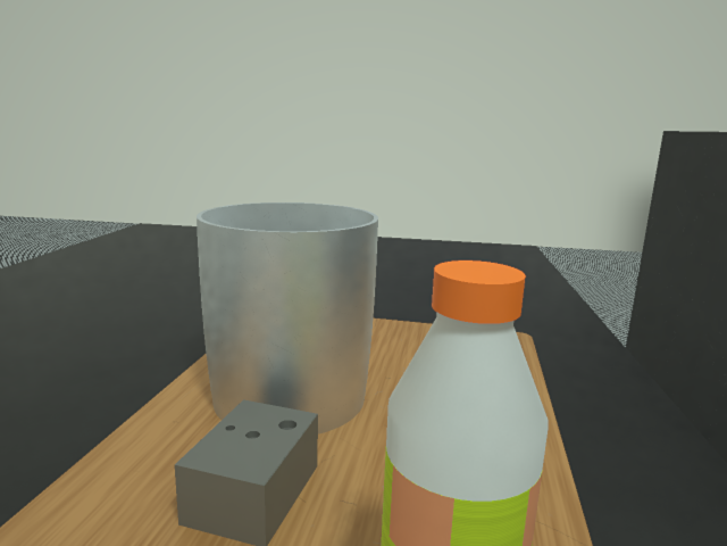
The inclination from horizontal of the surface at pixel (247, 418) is 0°.
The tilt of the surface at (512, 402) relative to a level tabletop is 66°.
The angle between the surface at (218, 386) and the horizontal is 85°.
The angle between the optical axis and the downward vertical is 75°.
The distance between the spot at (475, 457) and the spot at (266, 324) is 21.1 cm.
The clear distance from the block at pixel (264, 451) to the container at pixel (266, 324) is 1.6 cm.
